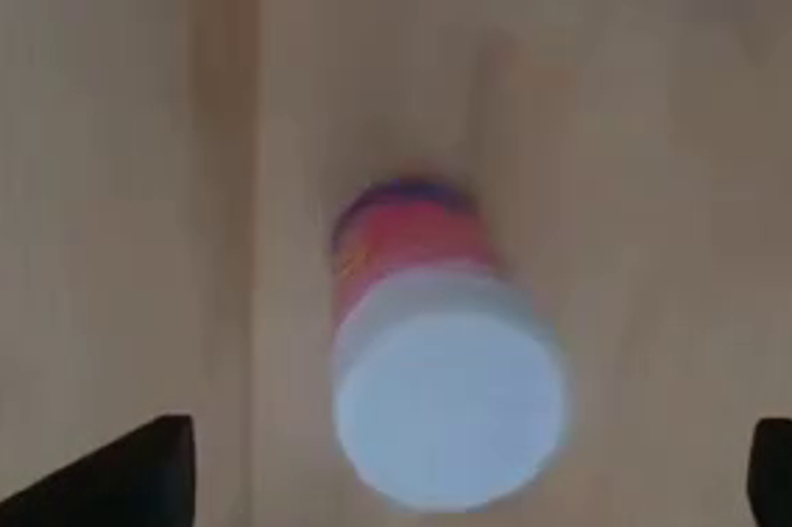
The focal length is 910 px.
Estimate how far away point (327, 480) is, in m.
0.24
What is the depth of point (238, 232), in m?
0.21
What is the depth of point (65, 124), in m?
0.20
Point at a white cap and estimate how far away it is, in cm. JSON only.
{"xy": [450, 380], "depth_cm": 14.5}
